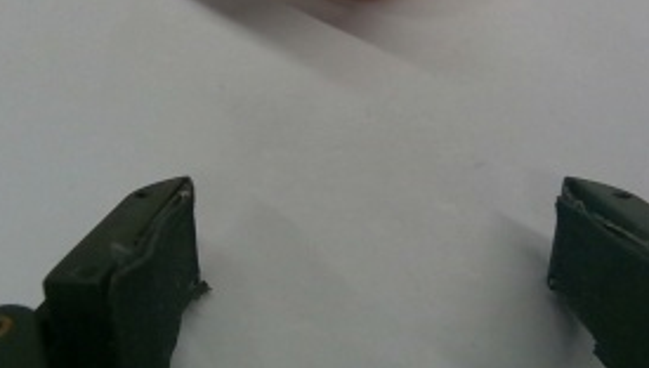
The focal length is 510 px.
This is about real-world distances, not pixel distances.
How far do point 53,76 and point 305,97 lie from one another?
0.230 feet

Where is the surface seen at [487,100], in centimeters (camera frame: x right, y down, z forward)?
(4.3, -2.2, 13.4)

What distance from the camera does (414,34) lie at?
0.14m

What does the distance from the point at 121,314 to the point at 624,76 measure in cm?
13.6

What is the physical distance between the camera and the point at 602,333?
8.3 centimetres

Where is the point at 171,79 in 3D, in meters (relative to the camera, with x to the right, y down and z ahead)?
(-0.042, -0.028, 0.139)

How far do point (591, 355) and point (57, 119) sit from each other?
0.14 metres

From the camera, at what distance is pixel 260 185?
12.6 centimetres

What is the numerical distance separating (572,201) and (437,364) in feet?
0.14

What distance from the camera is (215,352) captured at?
0.357 feet

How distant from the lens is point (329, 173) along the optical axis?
128mm

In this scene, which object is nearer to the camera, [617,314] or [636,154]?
[617,314]

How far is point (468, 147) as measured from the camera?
12.9 centimetres

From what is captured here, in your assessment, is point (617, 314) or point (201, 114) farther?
point (201, 114)

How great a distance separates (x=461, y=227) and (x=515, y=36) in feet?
0.20

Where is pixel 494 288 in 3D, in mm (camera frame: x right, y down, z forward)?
(38, 24, 115)

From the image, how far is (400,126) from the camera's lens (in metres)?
0.13

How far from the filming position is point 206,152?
0.426ft

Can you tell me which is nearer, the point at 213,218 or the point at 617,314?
the point at 617,314

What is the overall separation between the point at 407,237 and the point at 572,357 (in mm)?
43

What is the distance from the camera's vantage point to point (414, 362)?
109 millimetres
